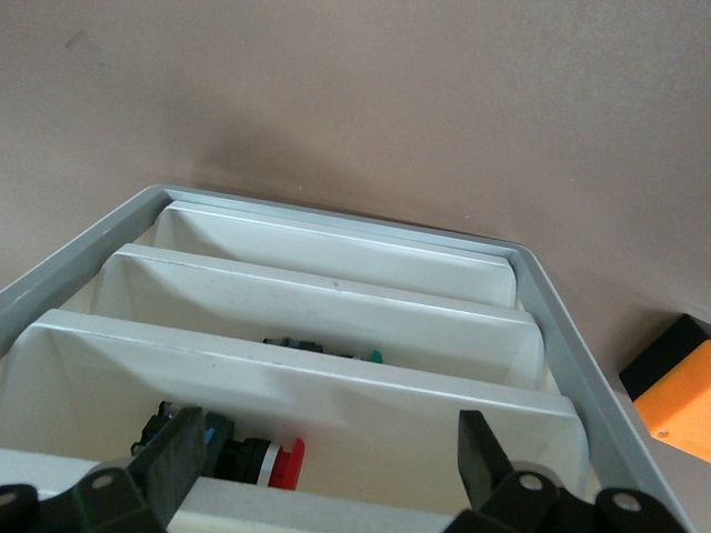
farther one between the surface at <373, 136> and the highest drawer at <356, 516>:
the surface at <373, 136>
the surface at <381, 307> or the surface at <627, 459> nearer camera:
the surface at <627, 459>
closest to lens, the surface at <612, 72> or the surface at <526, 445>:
the surface at <526, 445>
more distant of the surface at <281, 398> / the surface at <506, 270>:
the surface at <506, 270>
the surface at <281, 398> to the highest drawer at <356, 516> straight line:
8.0 centimetres
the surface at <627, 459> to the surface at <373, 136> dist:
23.0 centimetres
